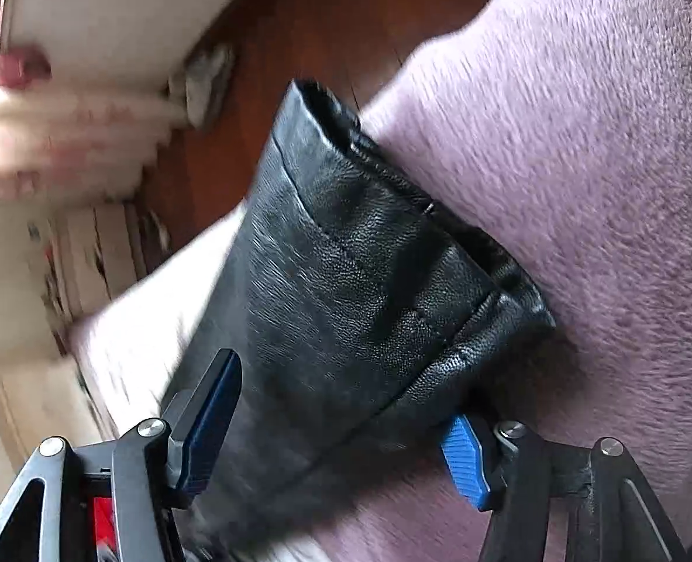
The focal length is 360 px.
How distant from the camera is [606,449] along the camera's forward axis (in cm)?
5.7

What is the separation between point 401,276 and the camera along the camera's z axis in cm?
8.5

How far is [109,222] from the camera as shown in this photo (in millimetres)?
1392

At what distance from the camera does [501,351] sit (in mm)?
75

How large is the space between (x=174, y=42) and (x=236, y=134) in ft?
1.314

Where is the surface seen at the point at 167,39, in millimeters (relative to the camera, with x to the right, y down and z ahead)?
(-546, -741, 829)

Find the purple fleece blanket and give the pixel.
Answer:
[595, 159]

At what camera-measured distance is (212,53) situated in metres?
0.907

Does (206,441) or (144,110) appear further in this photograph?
(144,110)

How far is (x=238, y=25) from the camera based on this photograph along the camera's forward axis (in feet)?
2.865

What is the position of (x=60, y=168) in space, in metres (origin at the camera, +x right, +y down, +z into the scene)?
(-1.078, -0.413, 1.002)

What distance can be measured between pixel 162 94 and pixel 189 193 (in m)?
0.397

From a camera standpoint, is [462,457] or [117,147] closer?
[462,457]

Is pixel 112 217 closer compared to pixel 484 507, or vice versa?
pixel 484 507

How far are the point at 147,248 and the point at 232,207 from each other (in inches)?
30.25

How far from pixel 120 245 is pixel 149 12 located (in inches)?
42.04

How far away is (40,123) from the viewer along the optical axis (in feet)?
2.467

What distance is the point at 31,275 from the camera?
1215mm
